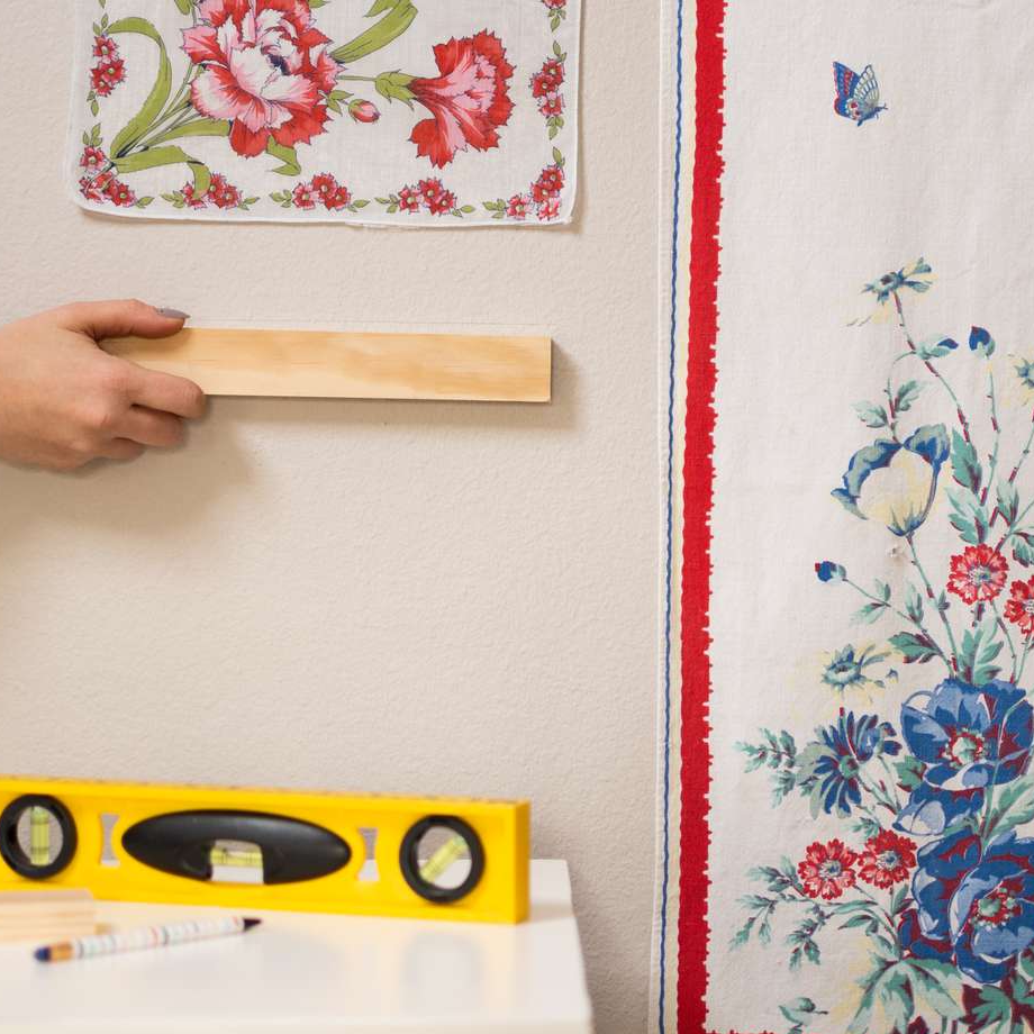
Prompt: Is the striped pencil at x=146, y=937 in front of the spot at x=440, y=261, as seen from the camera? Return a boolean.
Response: true

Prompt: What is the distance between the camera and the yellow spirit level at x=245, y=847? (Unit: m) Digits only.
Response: 0.761

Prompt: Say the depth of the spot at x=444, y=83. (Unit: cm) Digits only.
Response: 89.3

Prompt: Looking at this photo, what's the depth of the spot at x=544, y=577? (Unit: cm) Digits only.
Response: 90.5

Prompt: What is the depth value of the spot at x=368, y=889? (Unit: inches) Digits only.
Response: 30.1

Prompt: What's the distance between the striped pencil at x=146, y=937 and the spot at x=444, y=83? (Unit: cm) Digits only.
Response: 53.3

